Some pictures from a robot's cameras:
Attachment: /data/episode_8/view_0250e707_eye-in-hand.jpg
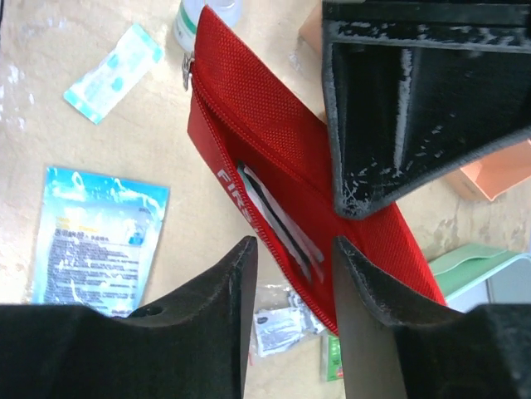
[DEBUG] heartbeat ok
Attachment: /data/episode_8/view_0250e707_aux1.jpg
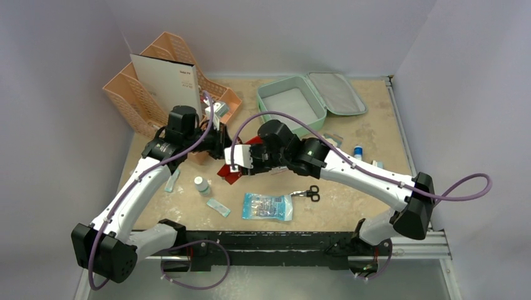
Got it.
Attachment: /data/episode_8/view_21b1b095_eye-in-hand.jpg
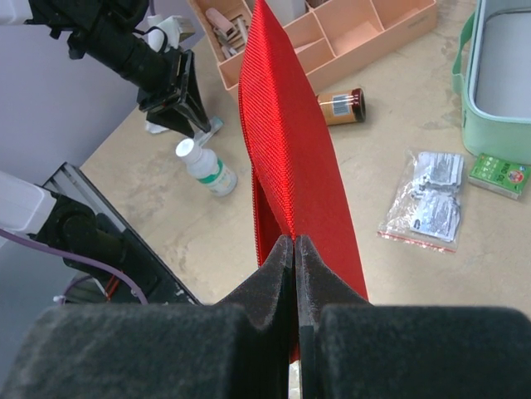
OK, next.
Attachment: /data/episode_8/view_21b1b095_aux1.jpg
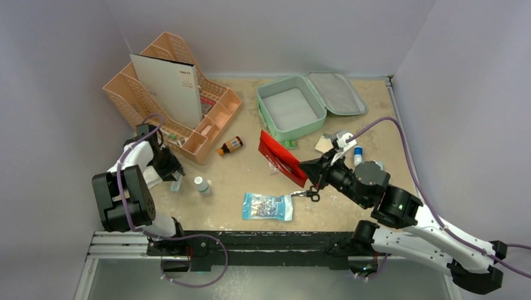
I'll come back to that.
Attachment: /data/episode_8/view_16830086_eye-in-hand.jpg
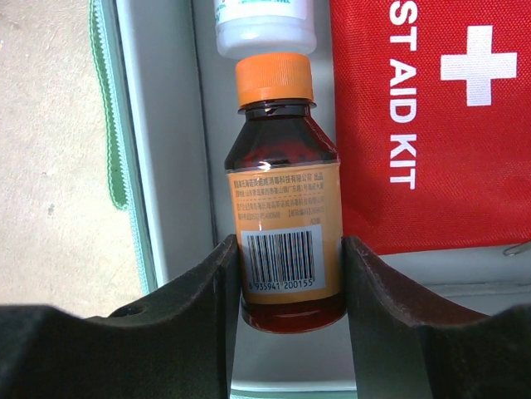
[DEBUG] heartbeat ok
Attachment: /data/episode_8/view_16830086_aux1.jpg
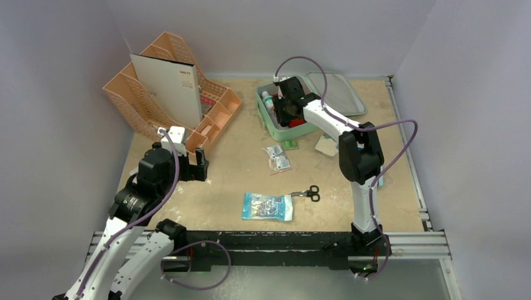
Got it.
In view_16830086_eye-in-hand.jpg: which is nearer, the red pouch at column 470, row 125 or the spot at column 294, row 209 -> The spot at column 294, row 209.
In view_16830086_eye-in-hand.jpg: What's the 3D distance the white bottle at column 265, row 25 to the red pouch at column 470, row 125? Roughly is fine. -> Roughly 0.11 metres.
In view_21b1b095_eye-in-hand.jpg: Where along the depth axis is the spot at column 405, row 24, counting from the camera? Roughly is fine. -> Maybe 0.51 metres.
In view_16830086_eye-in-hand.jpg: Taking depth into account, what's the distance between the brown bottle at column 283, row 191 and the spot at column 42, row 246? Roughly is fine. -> I'd say 0.19 metres.
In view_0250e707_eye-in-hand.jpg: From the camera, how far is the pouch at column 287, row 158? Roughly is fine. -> 0.15 metres from the camera.
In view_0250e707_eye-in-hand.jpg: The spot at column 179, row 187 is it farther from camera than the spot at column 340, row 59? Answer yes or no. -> yes
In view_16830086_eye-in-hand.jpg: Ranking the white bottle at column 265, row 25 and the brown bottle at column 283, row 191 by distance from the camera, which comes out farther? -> The white bottle, it's more distant.
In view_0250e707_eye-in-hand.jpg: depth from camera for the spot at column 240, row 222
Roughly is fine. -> I'd say 0.37 metres.
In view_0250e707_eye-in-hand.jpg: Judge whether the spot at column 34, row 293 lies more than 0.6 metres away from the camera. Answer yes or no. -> no
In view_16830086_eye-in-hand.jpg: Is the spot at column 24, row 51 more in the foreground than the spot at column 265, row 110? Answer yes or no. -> no
